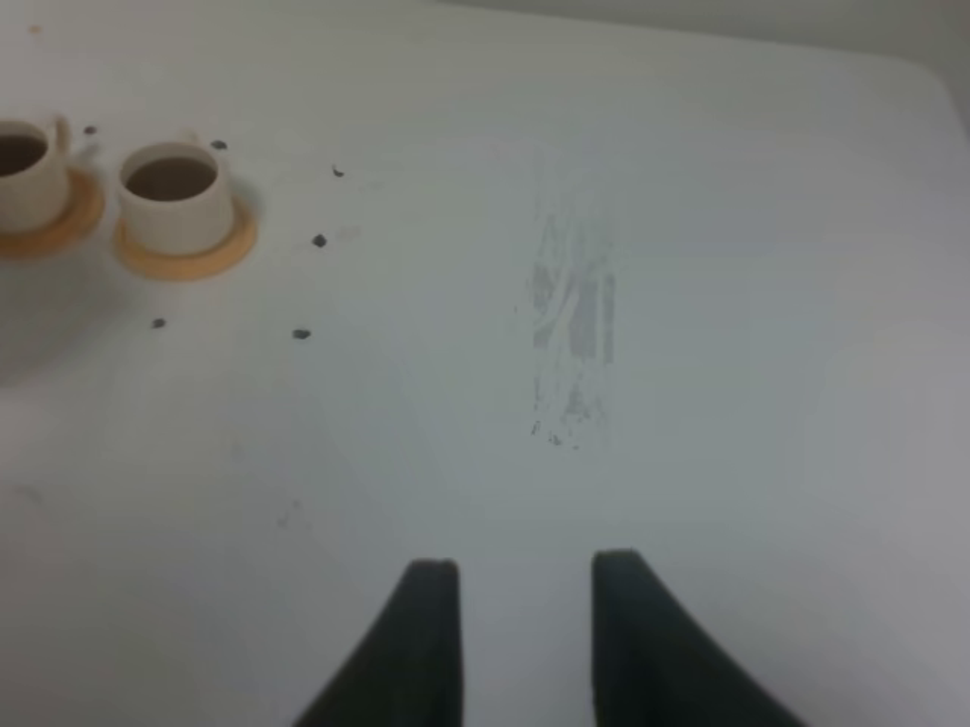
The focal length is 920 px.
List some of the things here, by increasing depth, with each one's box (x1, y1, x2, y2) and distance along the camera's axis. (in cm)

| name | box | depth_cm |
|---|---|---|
| white coffee cup | [0, 115, 71, 235] | 48.0 |
| white coffee cup | [118, 141, 235, 256] | 50.4 |
| round wooden coaster | [114, 197, 258, 282] | 50.7 |
| round wooden coaster | [0, 168, 105, 261] | 51.4 |

